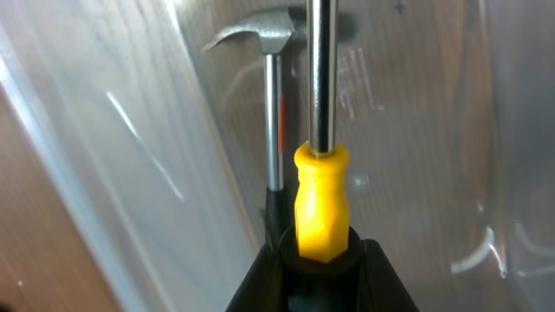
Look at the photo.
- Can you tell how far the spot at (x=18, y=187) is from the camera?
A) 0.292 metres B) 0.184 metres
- A
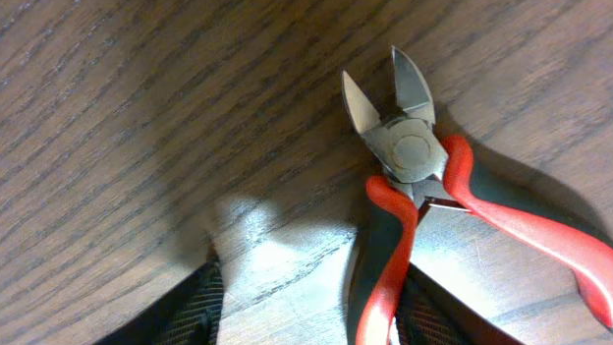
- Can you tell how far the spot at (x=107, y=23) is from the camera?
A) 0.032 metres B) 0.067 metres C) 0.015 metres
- B
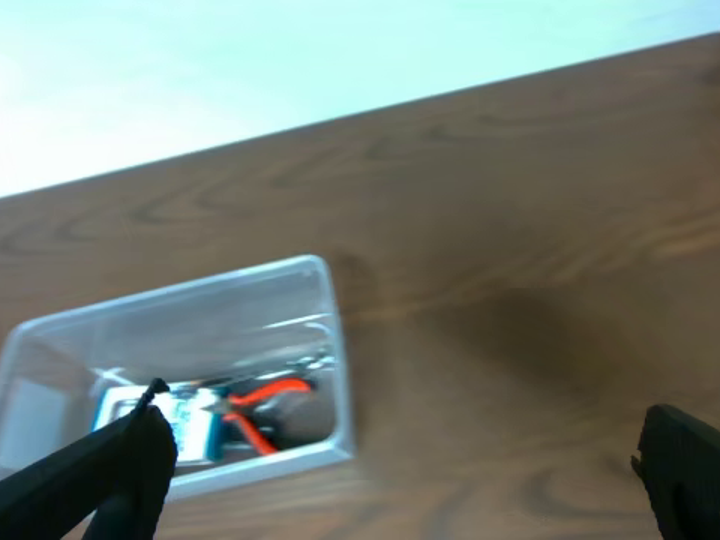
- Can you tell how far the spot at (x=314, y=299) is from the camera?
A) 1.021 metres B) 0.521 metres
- B
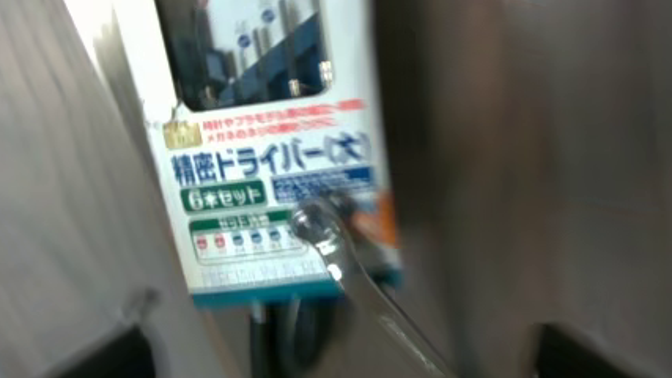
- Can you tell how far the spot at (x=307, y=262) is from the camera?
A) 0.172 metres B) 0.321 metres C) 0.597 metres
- A
